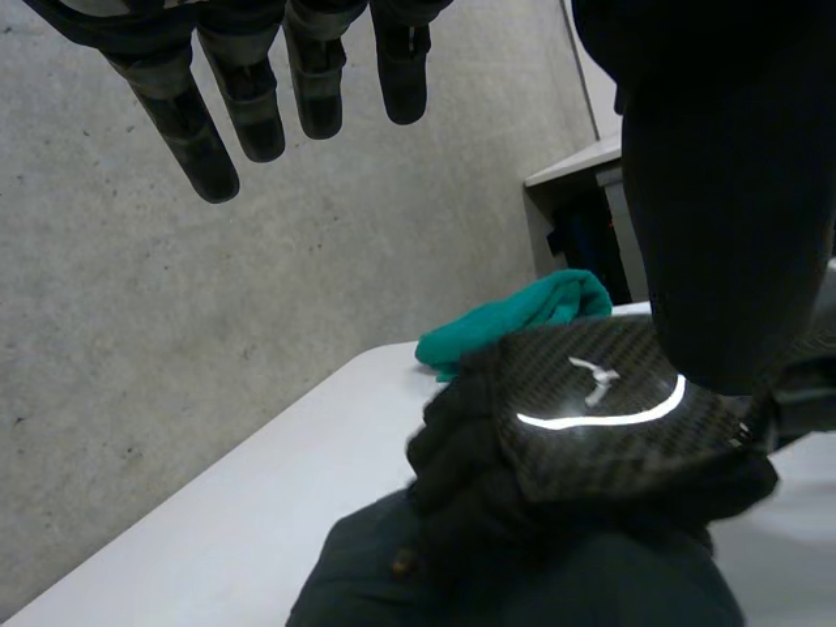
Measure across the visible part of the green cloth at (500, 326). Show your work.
Physical span ≈ 25.3 cm
Edge pixels: (418, 359), (601, 286)
Span in pixels = √((601 − 418)² + (359 − 286)²) = 197 px
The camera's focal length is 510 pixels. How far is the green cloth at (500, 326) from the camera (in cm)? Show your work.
Depth = focal length × physical span / span in pixels = 510 × 25.3 / 197 = 65.5 cm
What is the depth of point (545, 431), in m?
0.183
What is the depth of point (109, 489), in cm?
58.3
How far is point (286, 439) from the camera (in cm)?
67.6
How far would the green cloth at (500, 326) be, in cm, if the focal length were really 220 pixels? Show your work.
Depth = focal length × physical span / span in pixels = 220 × 25.3 / 197 = 28.3 cm
